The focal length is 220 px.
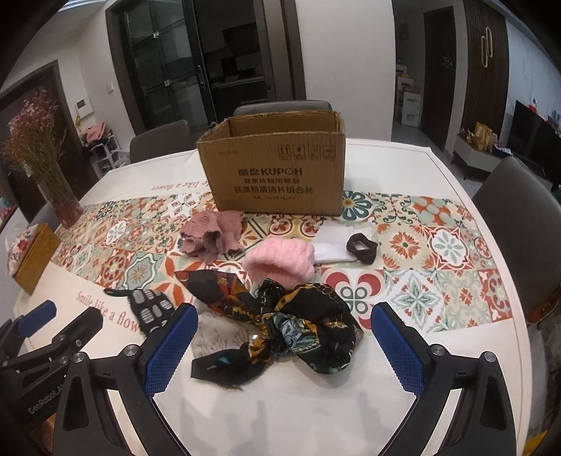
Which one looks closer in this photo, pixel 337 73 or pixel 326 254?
pixel 326 254

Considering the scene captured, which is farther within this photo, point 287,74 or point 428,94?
point 428,94

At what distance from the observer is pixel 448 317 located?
21.4cm

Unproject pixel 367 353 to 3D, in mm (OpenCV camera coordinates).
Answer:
(95, 127, 209)

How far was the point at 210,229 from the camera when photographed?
0.301m

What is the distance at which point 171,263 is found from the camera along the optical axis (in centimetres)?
33.6

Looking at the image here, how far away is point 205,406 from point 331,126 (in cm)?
48.9

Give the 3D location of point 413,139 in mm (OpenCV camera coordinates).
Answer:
(1776, -1406, 2332)

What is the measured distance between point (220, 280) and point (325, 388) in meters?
0.173

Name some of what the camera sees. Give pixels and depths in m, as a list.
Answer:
- white cloth [333, 246]: 0.319 m
- dark patterned scarf [291, 330]: 0.196 m
- dark scrunchie [361, 247]: 0.306 m
- fluffy pink hat [281, 261]: 0.249 m
- pale floral cloth [217, 333]: 0.226 m
- open cardboard box [274, 168]: 0.312 m

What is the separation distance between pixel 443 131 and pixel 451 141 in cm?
28.0

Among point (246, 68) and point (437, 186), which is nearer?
point (437, 186)

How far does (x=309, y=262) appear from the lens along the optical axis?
0.259m

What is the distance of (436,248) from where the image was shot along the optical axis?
292mm

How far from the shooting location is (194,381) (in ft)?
0.668

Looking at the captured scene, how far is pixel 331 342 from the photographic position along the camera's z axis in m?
0.187

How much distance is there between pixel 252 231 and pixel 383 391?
30.8 centimetres

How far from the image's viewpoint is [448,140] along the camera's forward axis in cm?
183.0
